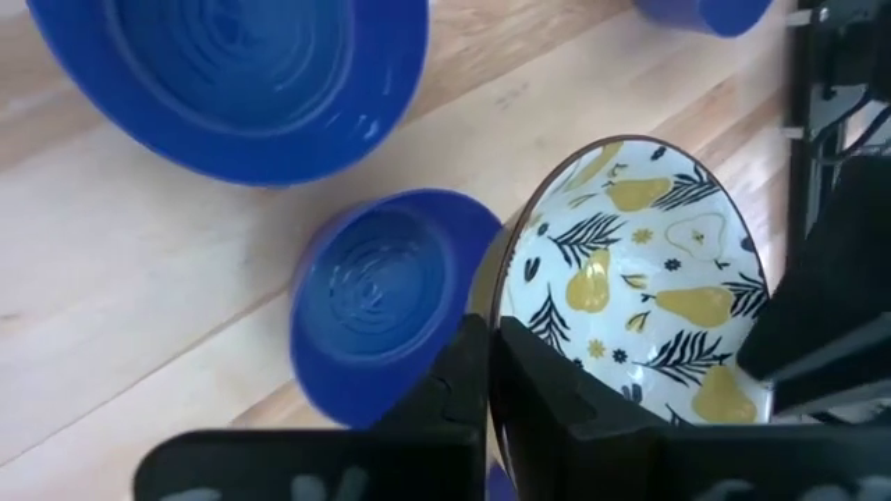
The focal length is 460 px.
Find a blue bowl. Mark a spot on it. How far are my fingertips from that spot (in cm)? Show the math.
Where the fingertips would meet: at (491, 330), depth ≈ 10.9 cm
Blue bowl: at (258, 88), depth ≈ 18.4 cm
Ahead = object depth − fingertip depth = 18.4 − 10.9 = 7.5 cm
Right of the fingertips ≈ -8.8 cm
Down from the fingertips ≈ -8.6 cm
Distance = √(ahead² + right² + down²) = √(7.5² + (-8.8)² + (-8.6)²) = 14.4 cm
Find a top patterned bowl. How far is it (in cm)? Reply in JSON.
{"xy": [620, 269], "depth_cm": 16.4}
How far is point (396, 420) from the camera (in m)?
0.060
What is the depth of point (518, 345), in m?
0.088
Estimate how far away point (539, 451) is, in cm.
7.0
